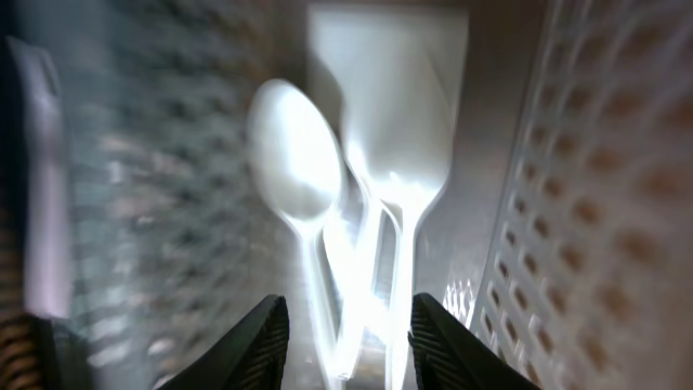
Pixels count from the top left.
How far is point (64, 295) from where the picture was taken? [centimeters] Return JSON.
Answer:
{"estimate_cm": 20.2}
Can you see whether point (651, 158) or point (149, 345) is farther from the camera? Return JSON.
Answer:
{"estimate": "point (149, 345)"}
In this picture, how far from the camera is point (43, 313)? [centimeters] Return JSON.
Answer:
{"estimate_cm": 20.7}
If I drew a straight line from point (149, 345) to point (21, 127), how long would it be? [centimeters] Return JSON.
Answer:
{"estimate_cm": 13.4}
